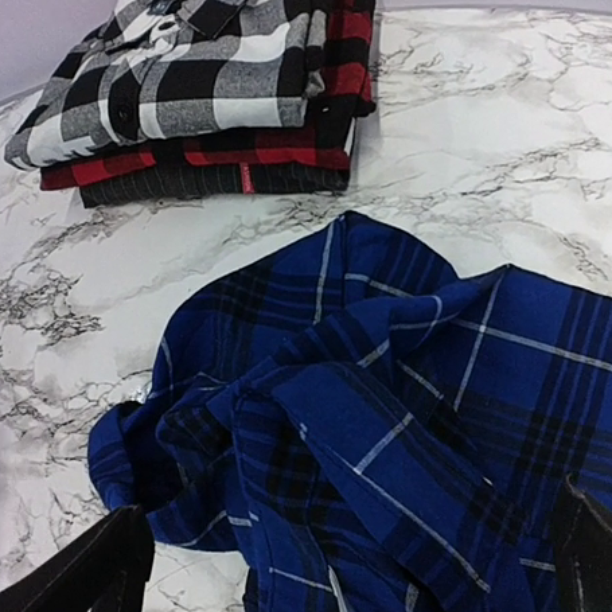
[INFO] end effector tip to the cloth at (188, 58) distance (mm): 281
